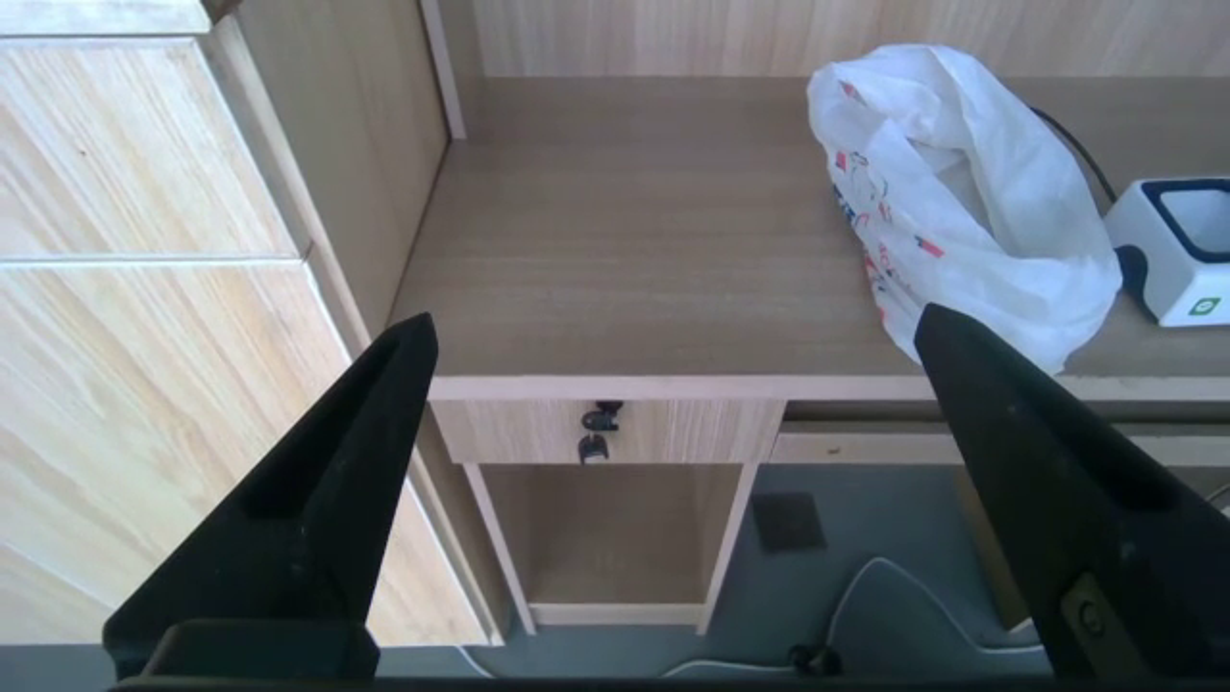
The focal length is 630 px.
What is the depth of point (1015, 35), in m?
0.713
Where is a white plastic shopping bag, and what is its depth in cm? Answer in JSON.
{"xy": [963, 222], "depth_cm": 42.2}
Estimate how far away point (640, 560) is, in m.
0.965
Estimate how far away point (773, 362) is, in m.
0.471
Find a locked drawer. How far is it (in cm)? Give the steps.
Pixel: (677, 431)
Opposite edges: (442, 431), (775, 431)
Size in pixels = 775 − 442 = 333 px
Actual size ≈ 28.5 cm
Distance = focal length × actual size / size in pixels = 630 × 28.5 / 333 = 53.9 cm
